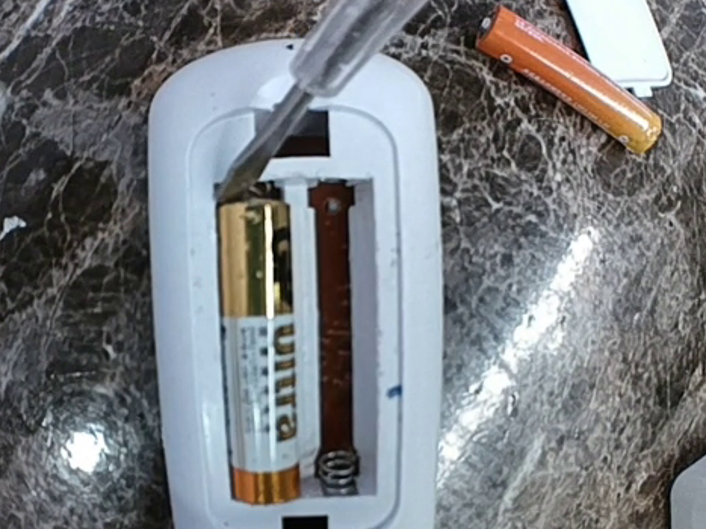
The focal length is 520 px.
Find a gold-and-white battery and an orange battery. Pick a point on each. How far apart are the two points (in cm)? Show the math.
Gold-and-white battery: at (253, 225), depth ≈ 6.7 cm
Orange battery: at (511, 40), depth ≈ 8.0 cm
Difference in the image plane ≈ 6.2 cm
Depth difference = 8.0 - 6.7 = 1.3 cm
Straight-line distance = sqrt(difference in the image plane^2 + depth difference^2) = sqrt(6.2^2 + 1.3^2) = 6.3 cm
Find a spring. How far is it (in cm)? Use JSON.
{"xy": [336, 467], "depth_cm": 7.8}
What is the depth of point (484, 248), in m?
0.093
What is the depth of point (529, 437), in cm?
9.8
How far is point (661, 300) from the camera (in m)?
0.098
